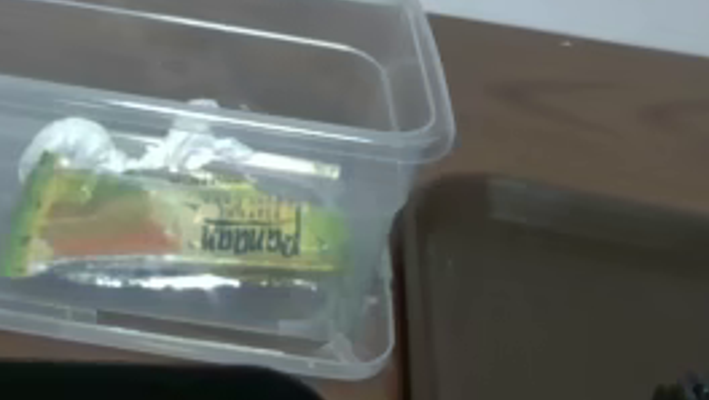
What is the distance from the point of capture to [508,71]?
1.870 feet

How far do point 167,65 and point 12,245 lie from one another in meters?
0.120

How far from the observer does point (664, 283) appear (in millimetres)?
421

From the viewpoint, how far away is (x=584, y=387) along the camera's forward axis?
0.354 m

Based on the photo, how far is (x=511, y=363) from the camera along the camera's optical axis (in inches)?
13.98

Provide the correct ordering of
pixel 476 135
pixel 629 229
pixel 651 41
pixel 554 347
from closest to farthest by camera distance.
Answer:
1. pixel 554 347
2. pixel 629 229
3. pixel 476 135
4. pixel 651 41

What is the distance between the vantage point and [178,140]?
268 millimetres

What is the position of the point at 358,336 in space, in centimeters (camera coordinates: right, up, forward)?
(0.0, -5.1, 33.8)

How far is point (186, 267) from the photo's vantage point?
31.2 centimetres

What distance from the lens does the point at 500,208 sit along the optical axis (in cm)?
43.7

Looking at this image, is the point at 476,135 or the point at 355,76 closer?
the point at 355,76

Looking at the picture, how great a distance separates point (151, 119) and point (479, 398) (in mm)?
162

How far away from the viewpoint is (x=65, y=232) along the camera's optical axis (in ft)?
0.970

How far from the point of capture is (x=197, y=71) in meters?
0.385

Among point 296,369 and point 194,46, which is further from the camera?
point 194,46

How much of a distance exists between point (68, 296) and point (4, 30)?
5.30 inches

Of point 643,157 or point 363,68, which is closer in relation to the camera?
point 363,68

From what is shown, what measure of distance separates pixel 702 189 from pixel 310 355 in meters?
0.272

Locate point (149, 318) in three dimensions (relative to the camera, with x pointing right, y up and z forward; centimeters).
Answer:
(-7.7, -4.3, 32.1)

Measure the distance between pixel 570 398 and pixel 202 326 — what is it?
140mm

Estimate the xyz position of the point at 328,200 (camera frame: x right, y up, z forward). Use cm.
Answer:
(-0.9, 0.0, 29.0)

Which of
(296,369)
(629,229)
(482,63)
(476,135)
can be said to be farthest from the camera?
(482,63)

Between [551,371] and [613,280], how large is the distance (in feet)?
0.251
